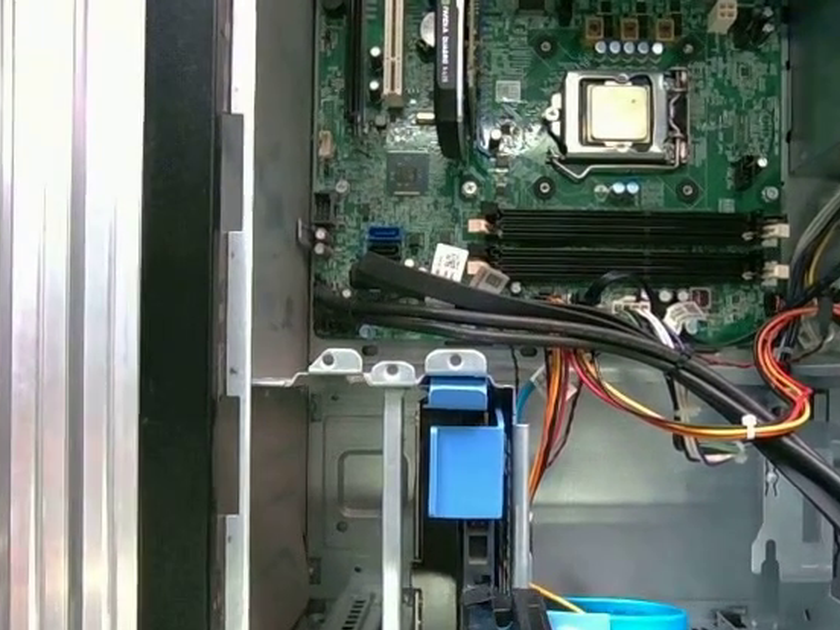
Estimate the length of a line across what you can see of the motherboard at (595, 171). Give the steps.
True span ~ 24.7 cm
Edge pixels: (315, 171), (781, 171)
Span in the image = 781 - 315 = 466 px
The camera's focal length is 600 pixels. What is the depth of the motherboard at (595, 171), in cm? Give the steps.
Distance from the camera = focal length * true span / span in the image = 600 * 24.7 / 466 = 31.8 cm
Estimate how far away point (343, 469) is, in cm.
32.6
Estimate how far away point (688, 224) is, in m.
0.311
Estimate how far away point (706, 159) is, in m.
0.317
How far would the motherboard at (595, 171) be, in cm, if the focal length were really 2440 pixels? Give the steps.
Distance from the camera = focal length * true span / span in the image = 2440 * 24.7 / 466 = 129.3 cm
